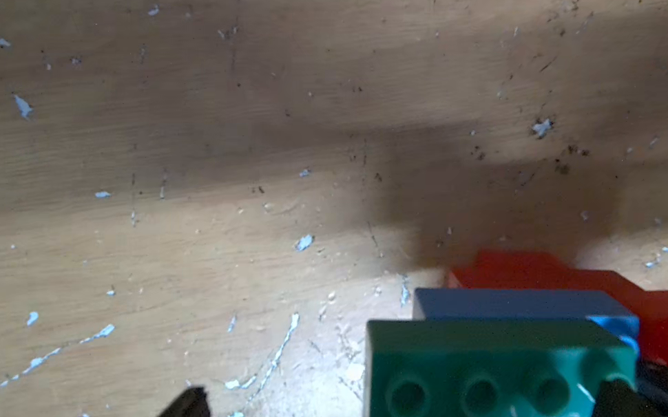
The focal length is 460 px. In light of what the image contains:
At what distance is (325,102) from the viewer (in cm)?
17.1

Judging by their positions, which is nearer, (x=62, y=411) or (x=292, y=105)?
(x=292, y=105)

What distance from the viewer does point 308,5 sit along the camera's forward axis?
16.4 cm

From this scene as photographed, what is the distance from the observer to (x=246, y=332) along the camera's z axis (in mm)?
188

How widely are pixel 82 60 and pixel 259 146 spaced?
2.57 inches

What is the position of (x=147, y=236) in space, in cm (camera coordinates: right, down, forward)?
(-6.6, 0.8, 18.0)

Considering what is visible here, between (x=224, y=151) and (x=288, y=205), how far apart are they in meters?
0.029

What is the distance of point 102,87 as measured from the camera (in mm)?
169

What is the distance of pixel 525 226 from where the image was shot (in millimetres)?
181

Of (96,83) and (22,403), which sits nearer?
(96,83)

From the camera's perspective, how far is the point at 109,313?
18.6cm

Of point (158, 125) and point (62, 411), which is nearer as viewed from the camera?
point (158, 125)

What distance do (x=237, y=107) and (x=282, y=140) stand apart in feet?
0.063

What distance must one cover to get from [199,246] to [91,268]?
0.038 metres

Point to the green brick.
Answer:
[478,351]

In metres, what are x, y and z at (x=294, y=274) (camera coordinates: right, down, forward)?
(-0.014, 0.022, 0.184)

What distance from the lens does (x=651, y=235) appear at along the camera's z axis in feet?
0.600

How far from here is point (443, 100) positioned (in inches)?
6.74
